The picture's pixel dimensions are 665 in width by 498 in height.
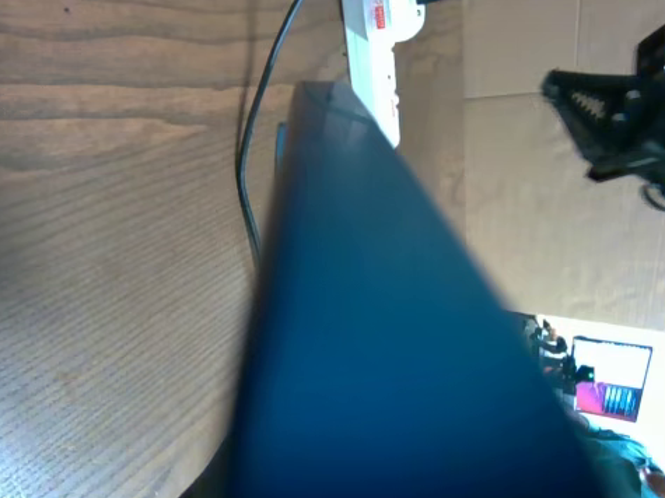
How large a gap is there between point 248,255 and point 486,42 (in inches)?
25.19

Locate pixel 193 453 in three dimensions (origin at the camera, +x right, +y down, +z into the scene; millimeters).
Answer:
(-87, 128, 278)

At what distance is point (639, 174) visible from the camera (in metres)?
0.370

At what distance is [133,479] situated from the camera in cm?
23.9

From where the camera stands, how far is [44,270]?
0.188 meters

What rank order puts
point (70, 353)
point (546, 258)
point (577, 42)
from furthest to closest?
1. point (546, 258)
2. point (577, 42)
3. point (70, 353)

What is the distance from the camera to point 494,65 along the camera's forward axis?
763 millimetres

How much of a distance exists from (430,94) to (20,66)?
553 millimetres

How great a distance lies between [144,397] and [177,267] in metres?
0.073

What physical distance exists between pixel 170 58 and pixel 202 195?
0.077 metres

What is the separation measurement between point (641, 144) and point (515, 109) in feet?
1.505

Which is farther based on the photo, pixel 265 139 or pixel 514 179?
pixel 514 179

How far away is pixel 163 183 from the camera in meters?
0.242

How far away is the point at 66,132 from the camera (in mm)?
192

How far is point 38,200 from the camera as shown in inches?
7.24

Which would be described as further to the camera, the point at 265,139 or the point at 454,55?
the point at 454,55

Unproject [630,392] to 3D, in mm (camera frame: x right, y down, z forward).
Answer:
(1580, 763, 2475)

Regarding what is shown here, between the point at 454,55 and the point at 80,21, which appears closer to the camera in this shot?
the point at 80,21

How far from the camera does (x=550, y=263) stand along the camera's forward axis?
0.845 meters

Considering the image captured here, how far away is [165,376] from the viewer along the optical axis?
9.98 inches

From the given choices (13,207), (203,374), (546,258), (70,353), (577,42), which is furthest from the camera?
(546,258)

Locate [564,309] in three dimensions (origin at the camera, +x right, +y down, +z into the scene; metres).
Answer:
(0.431, 0.113, 0.865)

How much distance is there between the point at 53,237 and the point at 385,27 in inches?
11.91
